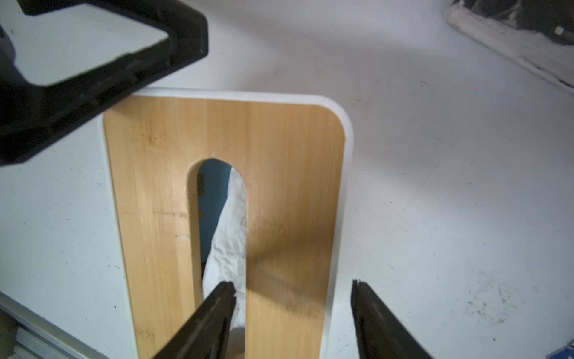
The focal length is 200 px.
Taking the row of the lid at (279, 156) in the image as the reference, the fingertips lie below it.
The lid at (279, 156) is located 6 cm from the end effector's fingertips.
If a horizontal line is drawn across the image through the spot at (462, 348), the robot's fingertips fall above it.
